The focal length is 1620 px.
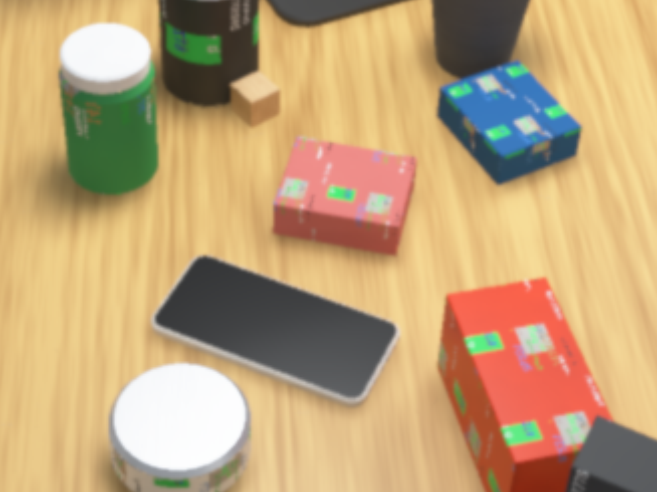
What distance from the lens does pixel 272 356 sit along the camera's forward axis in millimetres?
1038

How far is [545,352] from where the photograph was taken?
96.6 centimetres

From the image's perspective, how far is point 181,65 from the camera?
1182mm

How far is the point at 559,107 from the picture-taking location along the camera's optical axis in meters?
1.179

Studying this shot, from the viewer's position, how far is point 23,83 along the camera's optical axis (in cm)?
122.2

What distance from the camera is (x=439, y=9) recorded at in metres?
1.203

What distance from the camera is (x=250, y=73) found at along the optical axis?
3.944 feet

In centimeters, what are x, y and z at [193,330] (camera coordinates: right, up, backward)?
(-8.7, -5.4, -105.1)

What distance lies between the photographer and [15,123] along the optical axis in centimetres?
119.1

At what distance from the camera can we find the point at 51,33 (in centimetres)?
126.4
